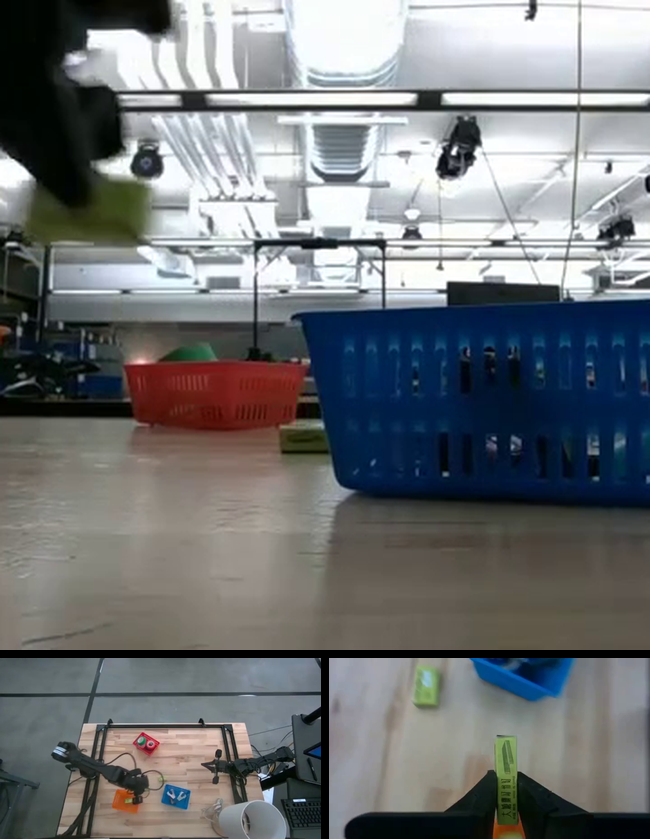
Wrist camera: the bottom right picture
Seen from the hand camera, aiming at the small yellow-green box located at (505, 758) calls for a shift up.
